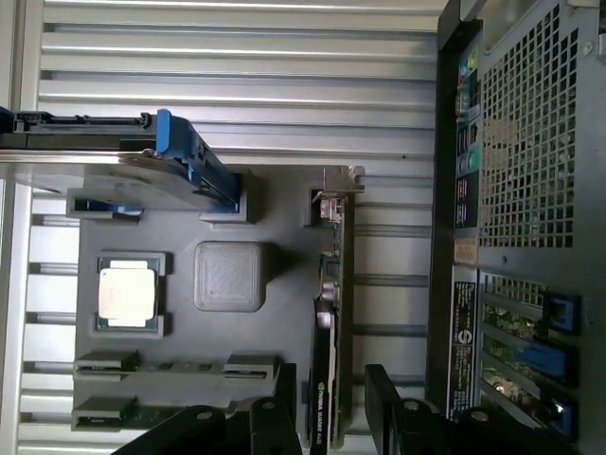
Prompt: If you measured straight from the grey holder tray at (226, 213) to the gpu at (325, 379) with a ruler, what would you get? Reply in plain English.
Response: Going straight from the grey holder tray at (226, 213) to the gpu at (325, 379) covers 125 mm.

Prompt: Which is closer to where the photo was taken from, the grey holder tray at (226, 213) or the gpu at (325, 379)? Reply in plain English.
Response: Depth-wise, of the grey holder tray at (226, 213) and the gpu at (325, 379), the nearer is the gpu.

Prompt: The CPU at (127, 291) — depth? Reply in plain English.
Response: The CPU at (127, 291) sits 279 mm from the camera.

Prompt: Along the viewing direction, how far away is the point at (151, 279)? Reply in plain English.
Response: The camera's distance to the point at (151, 279) comes out to 279 mm.

Prompt: Can you tell how far the point at (262, 167) is from the camera? Reply in plain English.
Response: The distance between the lens and the point at (262, 167) is 298 mm.

Prompt: Would the point at (117, 427) be farther from the viewpoint than the point at (505, 32)? Return a boolean.
Response: True

